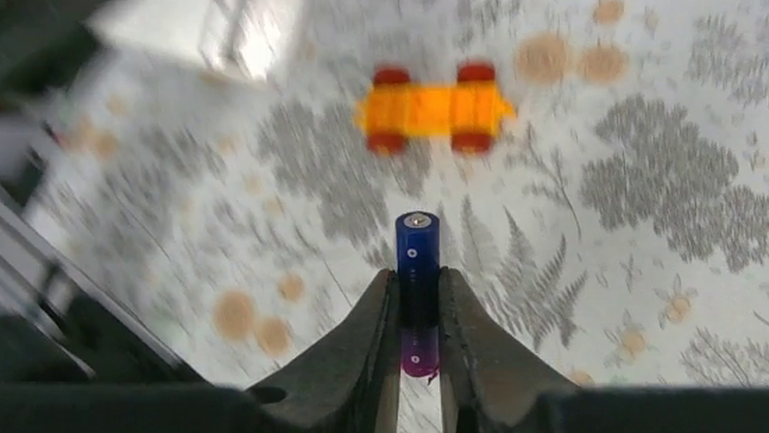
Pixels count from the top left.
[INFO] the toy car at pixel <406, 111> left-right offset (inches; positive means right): -0.4
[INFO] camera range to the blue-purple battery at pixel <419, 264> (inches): 5.5
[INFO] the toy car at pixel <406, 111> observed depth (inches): 16.8
